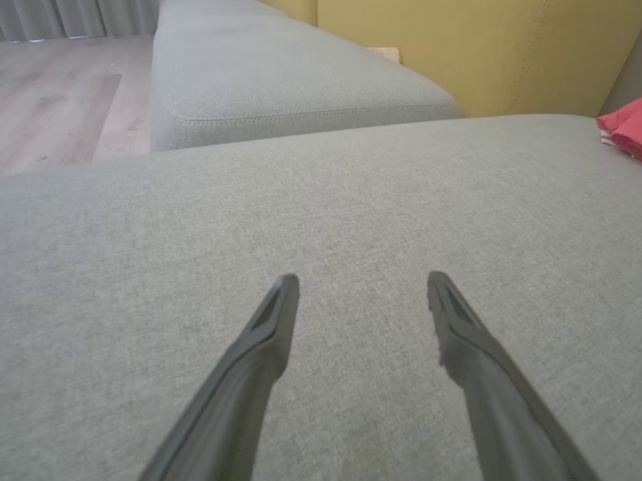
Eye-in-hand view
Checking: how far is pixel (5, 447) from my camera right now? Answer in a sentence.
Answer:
It's about 11.0cm away.
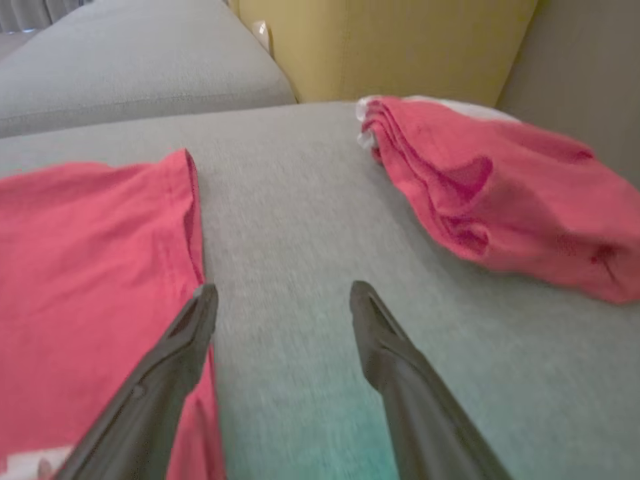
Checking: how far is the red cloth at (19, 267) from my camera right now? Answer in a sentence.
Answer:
It's about 14.2cm away.
